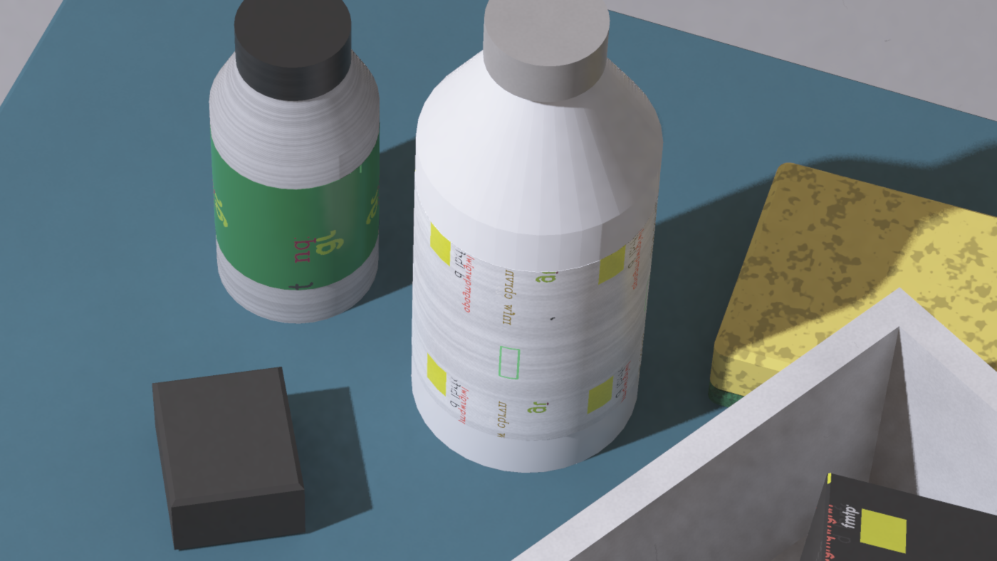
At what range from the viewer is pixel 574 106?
34.17 inches

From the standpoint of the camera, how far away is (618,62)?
3.437 feet

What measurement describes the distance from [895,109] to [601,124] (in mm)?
189

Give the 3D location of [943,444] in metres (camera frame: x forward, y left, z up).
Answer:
(0.910, -0.112, -0.041)

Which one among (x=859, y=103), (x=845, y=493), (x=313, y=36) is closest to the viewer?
(x=845, y=493)

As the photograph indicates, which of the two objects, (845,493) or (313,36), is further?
(313,36)

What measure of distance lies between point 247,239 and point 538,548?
15.3 centimetres

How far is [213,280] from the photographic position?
39.14 inches

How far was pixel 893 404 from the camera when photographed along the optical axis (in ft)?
3.017

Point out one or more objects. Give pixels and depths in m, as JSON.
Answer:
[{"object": "bottle", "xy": [533, 240], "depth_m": 0.880}]

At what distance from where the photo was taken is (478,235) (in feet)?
2.900

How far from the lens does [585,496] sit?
3.129 ft

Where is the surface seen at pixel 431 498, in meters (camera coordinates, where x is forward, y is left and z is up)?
(0.952, 0.018, -0.058)

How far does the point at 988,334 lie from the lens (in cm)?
96.0

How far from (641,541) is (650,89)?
0.206m

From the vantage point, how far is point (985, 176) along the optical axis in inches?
40.38

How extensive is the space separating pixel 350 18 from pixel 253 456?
116mm

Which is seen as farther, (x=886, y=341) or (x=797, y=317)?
(x=797, y=317)
